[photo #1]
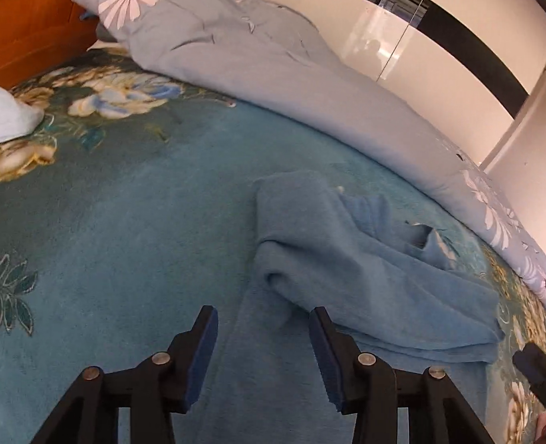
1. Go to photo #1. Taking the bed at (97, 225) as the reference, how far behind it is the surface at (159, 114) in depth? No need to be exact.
134 mm.
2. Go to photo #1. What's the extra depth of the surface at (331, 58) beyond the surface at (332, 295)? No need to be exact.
780 mm.
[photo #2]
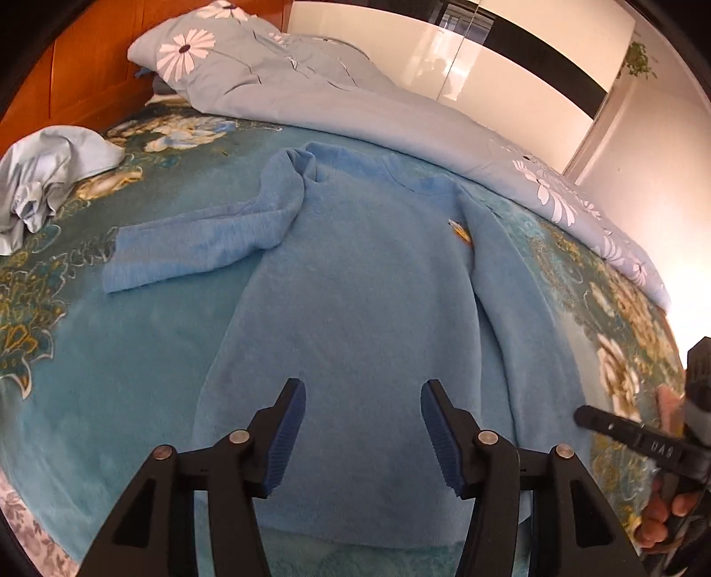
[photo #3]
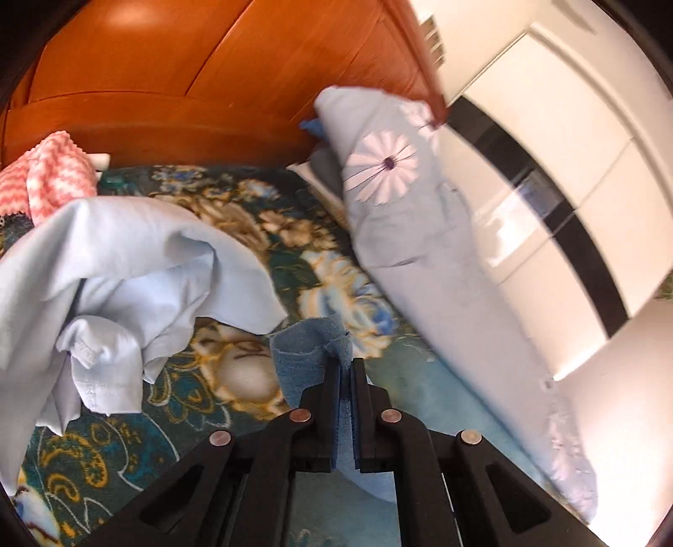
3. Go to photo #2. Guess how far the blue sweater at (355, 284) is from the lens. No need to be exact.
224 mm.
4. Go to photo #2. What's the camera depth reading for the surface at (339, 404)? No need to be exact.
159 mm.
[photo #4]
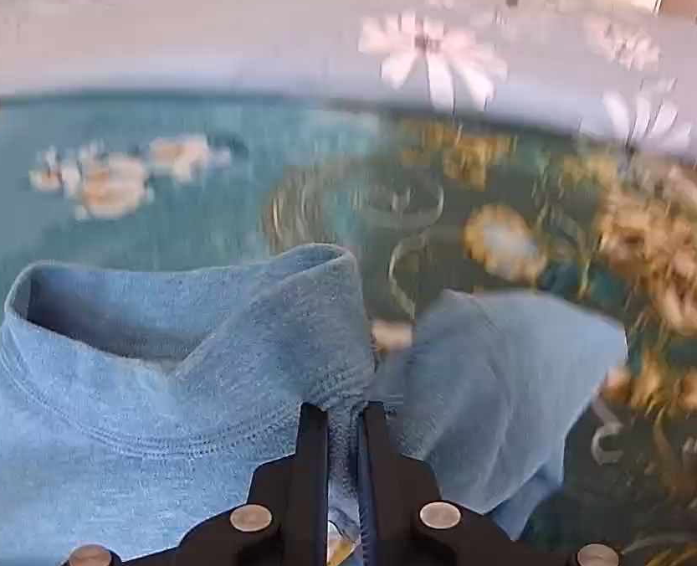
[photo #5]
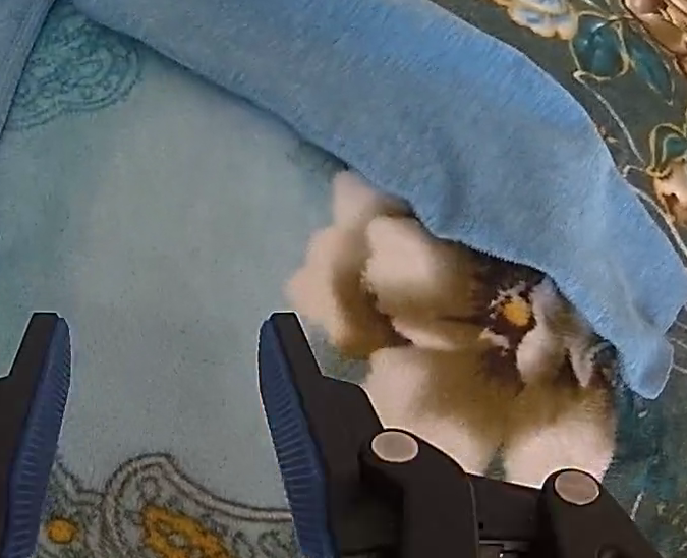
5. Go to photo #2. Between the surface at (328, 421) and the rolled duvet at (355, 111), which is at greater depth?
The rolled duvet at (355, 111).
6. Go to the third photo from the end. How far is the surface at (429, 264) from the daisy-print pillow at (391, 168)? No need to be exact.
220 mm.
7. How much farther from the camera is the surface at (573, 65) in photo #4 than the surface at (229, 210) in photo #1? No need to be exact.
384 mm.
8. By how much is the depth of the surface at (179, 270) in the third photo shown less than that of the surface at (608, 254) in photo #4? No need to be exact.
267 mm.
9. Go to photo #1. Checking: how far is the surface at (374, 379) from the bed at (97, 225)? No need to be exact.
197 mm.
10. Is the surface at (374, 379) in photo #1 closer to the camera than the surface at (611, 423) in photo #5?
Yes.
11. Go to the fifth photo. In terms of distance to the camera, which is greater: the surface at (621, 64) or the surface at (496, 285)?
The surface at (621, 64).
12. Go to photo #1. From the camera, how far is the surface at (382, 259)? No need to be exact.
201 mm.
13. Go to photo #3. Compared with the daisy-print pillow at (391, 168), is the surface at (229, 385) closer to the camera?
Yes.
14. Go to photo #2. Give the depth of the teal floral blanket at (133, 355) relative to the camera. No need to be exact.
134 mm.
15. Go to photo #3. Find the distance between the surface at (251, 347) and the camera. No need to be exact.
246 mm.
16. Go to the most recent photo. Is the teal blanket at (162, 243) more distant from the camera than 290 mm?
No.
